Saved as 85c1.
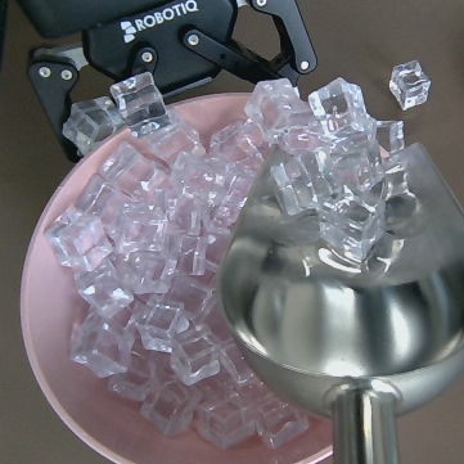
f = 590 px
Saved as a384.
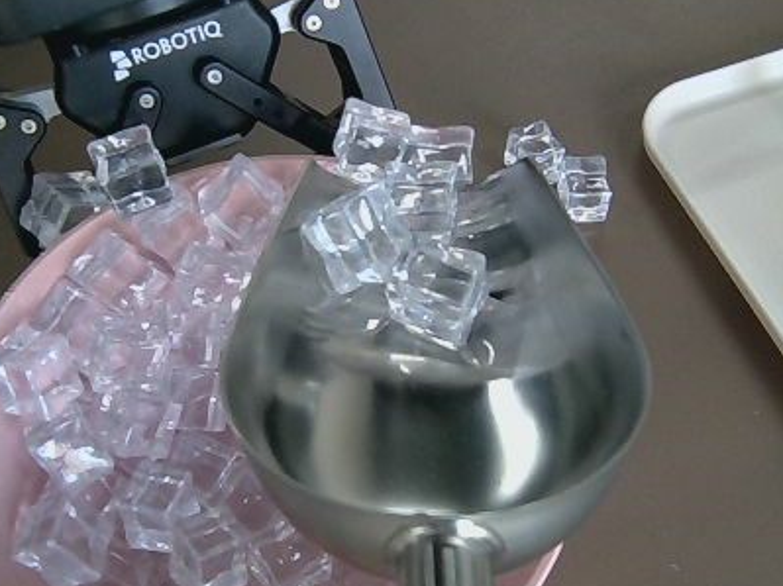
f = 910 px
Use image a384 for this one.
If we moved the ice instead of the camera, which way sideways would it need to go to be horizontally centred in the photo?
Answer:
Right
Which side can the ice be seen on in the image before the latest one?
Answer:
Right
